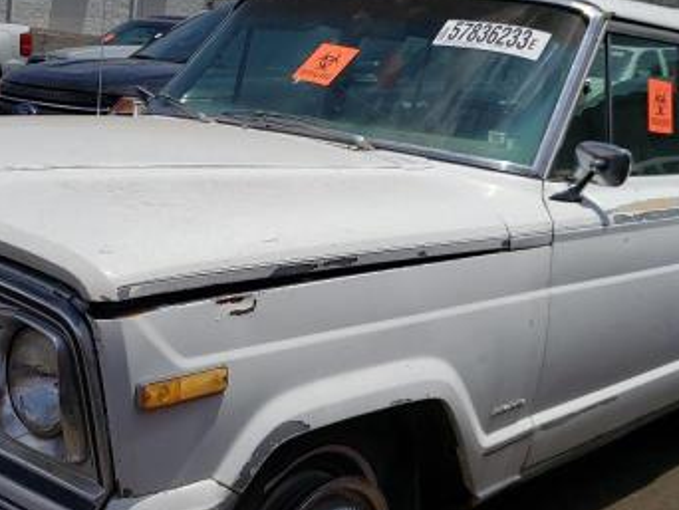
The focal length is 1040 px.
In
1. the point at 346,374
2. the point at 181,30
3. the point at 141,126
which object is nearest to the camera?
the point at 346,374

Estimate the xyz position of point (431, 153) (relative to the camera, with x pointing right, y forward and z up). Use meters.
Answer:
(0.27, 3.16, 0.30)

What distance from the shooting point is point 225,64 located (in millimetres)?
3888

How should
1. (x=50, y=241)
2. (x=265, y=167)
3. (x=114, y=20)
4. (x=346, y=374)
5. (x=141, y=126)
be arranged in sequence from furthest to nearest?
(x=114, y=20), (x=141, y=126), (x=265, y=167), (x=346, y=374), (x=50, y=241)

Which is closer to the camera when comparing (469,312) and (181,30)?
(469,312)

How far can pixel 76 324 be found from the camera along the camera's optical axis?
1.86 meters

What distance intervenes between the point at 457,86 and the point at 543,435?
3.59ft

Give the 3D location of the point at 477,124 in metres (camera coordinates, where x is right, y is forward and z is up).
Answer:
(0.42, 3.22, 0.40)

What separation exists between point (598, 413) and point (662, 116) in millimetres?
1143

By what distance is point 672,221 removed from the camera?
11.8 ft

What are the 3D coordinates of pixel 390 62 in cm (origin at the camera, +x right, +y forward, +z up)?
(16, 342, 63)

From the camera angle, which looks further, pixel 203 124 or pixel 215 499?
pixel 203 124

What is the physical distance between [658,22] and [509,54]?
0.81 metres

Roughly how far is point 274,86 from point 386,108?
0.49m

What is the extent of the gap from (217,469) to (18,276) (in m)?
0.55

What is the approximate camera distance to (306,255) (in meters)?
2.24

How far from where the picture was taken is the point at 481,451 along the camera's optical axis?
285cm

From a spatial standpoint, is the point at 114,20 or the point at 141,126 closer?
the point at 141,126

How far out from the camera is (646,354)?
11.8 ft

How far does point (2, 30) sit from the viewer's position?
13610 mm

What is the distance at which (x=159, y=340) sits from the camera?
6.36ft

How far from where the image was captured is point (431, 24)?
344 cm

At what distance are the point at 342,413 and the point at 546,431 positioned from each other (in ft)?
3.33
